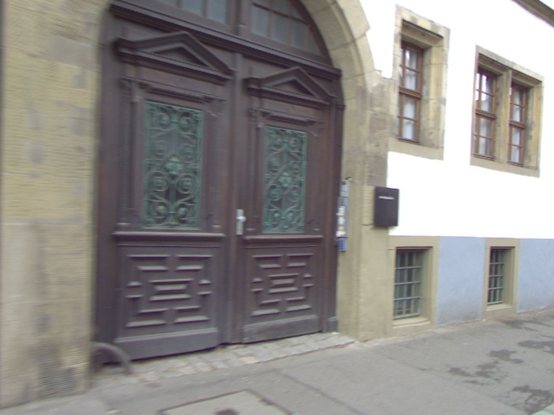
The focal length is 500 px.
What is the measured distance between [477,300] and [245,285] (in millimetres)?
3787

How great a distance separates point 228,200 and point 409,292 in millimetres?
2928

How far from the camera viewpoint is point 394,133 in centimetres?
583

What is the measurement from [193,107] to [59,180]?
146 cm

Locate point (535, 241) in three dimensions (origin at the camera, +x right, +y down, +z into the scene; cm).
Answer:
(409, 54, 809)

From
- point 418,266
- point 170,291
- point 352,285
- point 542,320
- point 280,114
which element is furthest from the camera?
point 542,320

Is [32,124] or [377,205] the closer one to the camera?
[32,124]

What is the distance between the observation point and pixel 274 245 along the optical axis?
5.14 metres

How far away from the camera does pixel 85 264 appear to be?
11.6 feet

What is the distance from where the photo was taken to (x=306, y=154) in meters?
5.43

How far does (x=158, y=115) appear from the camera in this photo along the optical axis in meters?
4.30

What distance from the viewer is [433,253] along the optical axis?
21.0 feet

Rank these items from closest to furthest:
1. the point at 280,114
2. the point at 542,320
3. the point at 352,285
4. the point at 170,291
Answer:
the point at 170,291, the point at 280,114, the point at 352,285, the point at 542,320

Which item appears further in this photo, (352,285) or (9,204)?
(352,285)

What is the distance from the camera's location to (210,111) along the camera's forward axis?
459 cm

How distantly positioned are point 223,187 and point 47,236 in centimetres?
175

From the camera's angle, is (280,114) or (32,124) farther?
(280,114)

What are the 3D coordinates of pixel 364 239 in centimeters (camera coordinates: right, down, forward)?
(96, 34, 554)

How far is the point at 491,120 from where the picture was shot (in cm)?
778

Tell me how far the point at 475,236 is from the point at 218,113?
418 cm

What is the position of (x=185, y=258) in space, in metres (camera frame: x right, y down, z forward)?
(-0.82, 0.43, 4.44)

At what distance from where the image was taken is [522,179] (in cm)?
783

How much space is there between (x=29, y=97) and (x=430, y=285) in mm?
5004
